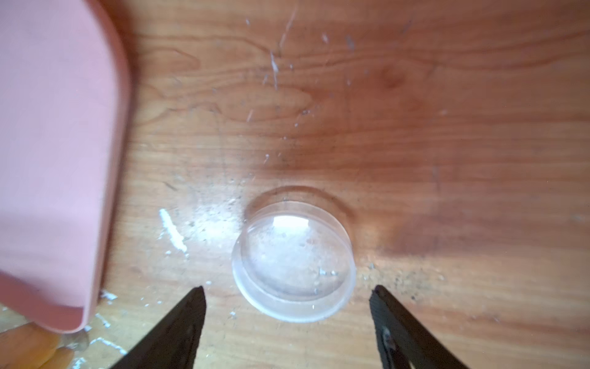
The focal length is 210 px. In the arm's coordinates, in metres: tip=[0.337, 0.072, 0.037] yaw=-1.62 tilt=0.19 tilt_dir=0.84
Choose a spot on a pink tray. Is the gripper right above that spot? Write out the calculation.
Pink tray: pixel (64, 74)
Where the gripper would land: (296, 261)
Offset right in the picture ≈ -0.115 m
Offset up in the picture ≈ 0.089 m
Picture right, in the arm's axes = (cos(yaw), sin(yaw)) = (cos(-1.62), sin(-1.62)) = (-0.049, -0.999)
Picture up, in the arm's axes = (-sin(yaw), cos(yaw)) = (0.999, -0.049)
Move = offset right × picture right + offset up × picture up = -0.115 × (-0.049, -0.999) + 0.089 × (0.999, -0.049) = (0.095, 0.111) m
New position = tip + move = (0.337, 0.072) + (0.095, 0.111) = (0.432, 0.183) m
Length of the move = √(0.095² + 0.111²) = 0.146 m
Lined up (within 0.02 m)? 0.146 ≥ 0.02, so no
